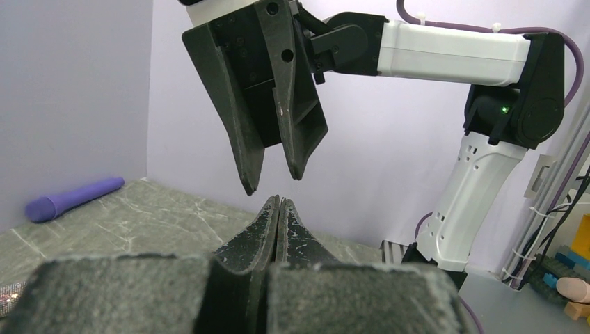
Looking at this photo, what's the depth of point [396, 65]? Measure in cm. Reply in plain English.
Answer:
Point [396, 65] lies at roughly 31.3 cm from the camera.
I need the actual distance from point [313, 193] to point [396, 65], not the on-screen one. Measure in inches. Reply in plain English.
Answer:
The actual distance between point [313, 193] and point [396, 65] is close to 20.1 in.
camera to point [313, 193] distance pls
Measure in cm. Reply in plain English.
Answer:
Point [313, 193] has a depth from the camera of 79.0 cm.
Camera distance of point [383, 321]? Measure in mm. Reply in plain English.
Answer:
The distance between the lens and point [383, 321] is 30 mm.
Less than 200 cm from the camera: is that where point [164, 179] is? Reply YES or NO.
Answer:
YES
